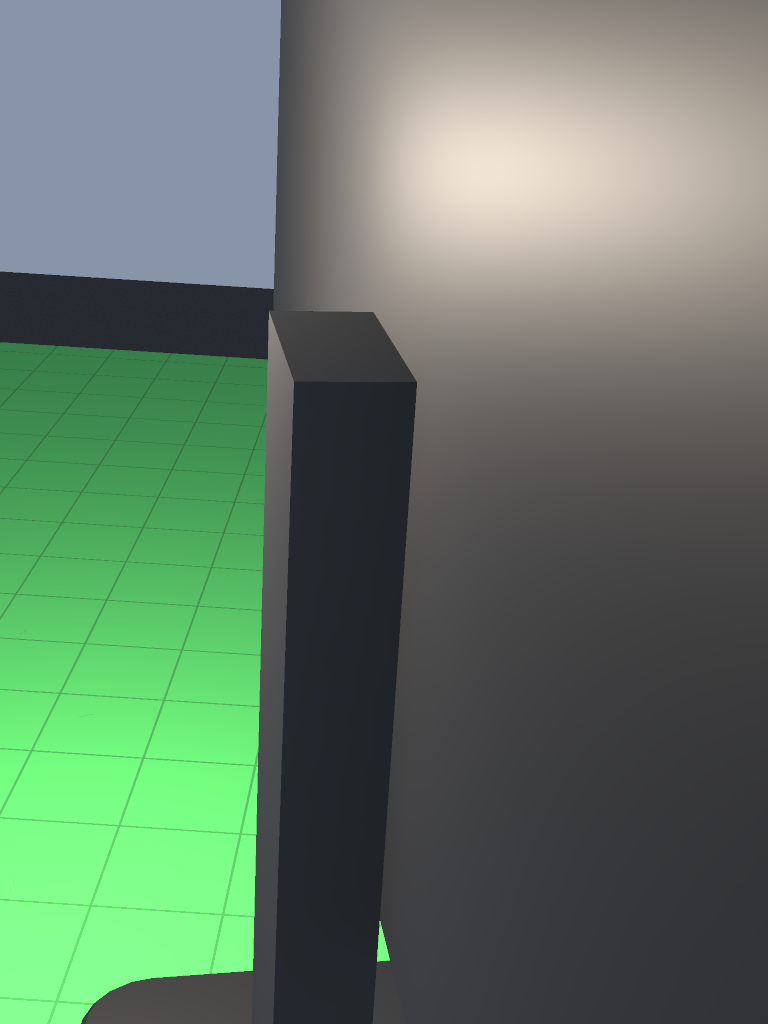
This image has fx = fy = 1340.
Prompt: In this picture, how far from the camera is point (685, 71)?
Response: Roughly 14.0 cm.

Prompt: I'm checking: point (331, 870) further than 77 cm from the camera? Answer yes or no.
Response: No.

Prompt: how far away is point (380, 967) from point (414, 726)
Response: Roughly 24.8 cm.

